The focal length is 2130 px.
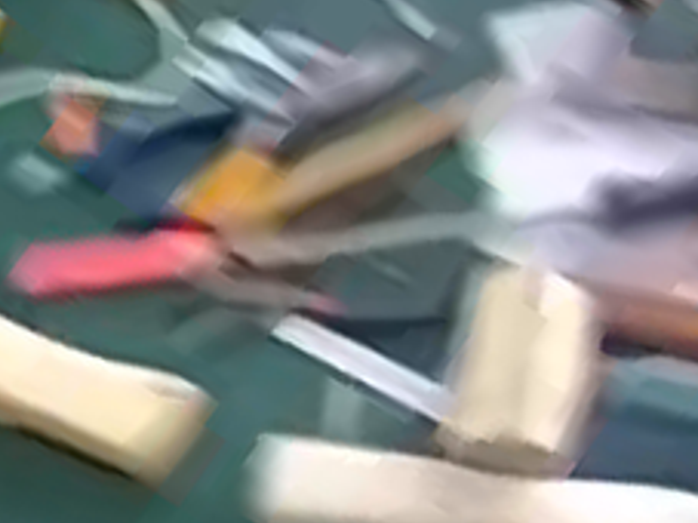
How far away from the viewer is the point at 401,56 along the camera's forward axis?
3.184ft

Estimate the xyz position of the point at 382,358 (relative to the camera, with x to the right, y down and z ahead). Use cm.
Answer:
(1.4, 4.0, 88.7)

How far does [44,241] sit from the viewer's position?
0.912m

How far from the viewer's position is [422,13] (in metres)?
1.004

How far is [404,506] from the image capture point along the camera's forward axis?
2.725ft

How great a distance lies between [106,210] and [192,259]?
0.051 metres

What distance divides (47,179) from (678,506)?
0.306 m

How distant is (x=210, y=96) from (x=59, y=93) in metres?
0.068

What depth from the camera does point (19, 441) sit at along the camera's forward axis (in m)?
0.851

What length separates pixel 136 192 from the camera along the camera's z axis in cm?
92.7

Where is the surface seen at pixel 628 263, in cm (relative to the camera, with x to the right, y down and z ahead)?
(11.9, 0.1, 90.3)

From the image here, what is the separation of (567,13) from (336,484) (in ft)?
0.934

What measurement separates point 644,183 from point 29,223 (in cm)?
26.7

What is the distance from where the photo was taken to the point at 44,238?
3.002ft

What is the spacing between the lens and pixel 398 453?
0.840 m

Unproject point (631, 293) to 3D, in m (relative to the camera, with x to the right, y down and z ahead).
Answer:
(0.119, 0.014, 0.898)

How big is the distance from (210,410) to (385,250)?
113mm

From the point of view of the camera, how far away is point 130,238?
2.969 feet
